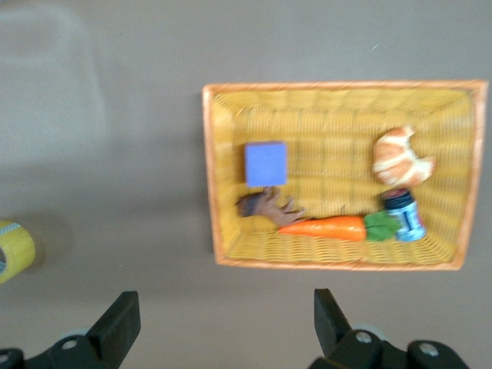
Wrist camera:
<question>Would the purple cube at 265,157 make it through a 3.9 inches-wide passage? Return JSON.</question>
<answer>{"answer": true}</answer>
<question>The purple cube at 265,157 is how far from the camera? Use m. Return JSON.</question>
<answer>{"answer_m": 0.440}</answer>
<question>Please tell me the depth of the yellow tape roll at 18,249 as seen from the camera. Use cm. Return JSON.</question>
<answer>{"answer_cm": 53.7}</answer>
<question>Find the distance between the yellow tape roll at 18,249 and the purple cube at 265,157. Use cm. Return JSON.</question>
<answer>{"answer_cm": 48.2}</answer>
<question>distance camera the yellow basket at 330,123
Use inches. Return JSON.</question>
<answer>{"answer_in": 18.9}</answer>
